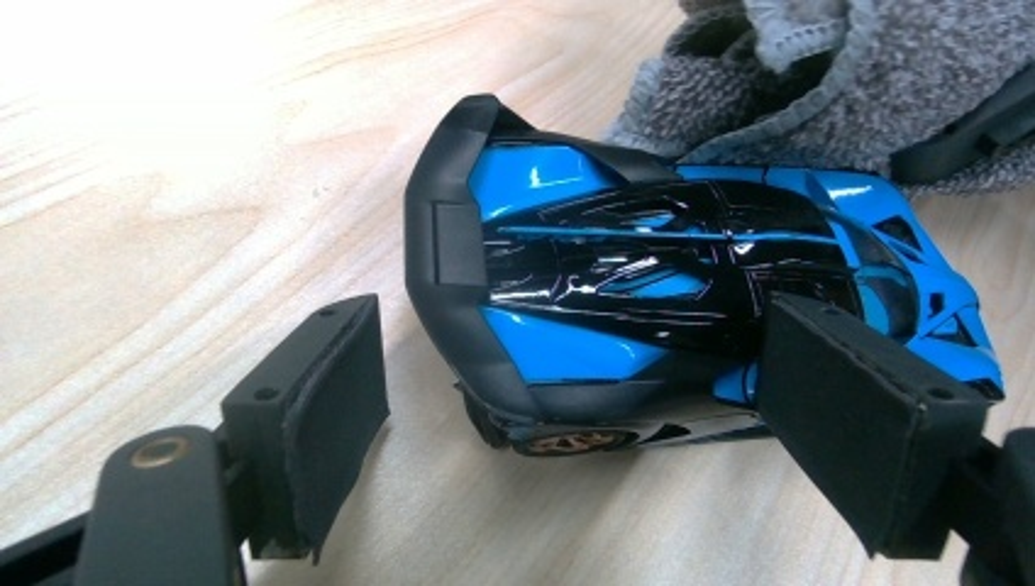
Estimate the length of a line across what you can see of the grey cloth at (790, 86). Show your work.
Real size: about 8.2 cm
Opposite edges: (633, 86), (999, 86)
Size in the image = 999 - 633 = 366 px
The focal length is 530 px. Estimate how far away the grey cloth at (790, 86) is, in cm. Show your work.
Distance from the camera = focal length * real size / size in the image = 530 * 8.2 / 366 = 11.9 cm
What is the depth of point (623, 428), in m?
0.08
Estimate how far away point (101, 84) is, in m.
0.13
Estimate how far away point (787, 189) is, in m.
0.10
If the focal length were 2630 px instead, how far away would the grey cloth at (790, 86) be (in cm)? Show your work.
Distance from the camera = focal length * real size / size in the image = 2630 * 8.2 / 366 = 58.9 cm
